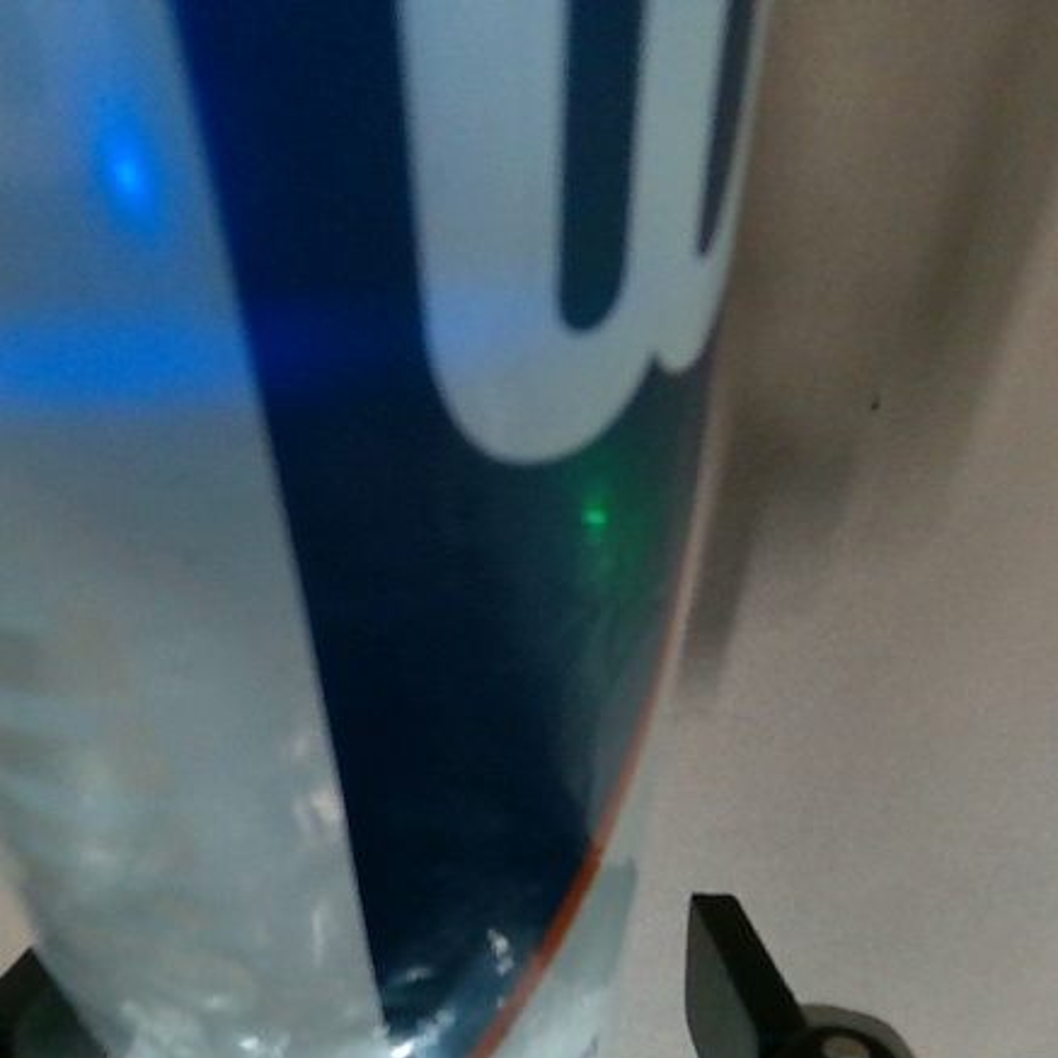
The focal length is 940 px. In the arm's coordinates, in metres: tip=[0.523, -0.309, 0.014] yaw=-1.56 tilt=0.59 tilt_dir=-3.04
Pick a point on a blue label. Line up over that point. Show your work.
Blue label: at (369, 560)
Spot straight below the gripper: (410, 826)
Error right in the picture ~ 0.000 m
Error up in the picture ~ 0.088 m
Picture right, in the arm's axes = (cos(yaw), sin(yaw)) = (cos(-1.56), sin(-1.56)) = (0.011, -1.000)
Picture up, in the arm's axes = (-sin(yaw), cos(yaw)) = (1.000, 0.011)
Move = error right * picture right + error up * picture up = 0.000 * (0.011, -1.000) + 0.088 * (1.000, 0.011) = (0.088, 0.001) m
Target = tip + move = (0.523, -0.309) + (0.088, 0.001) = (0.611, -0.308) m
Length of the move = sqrt(0.088**2 + 0.001**2) = 0.088 m
Lined up to begin with (within 0.02 m)? 0.088 >= 0.02, so no
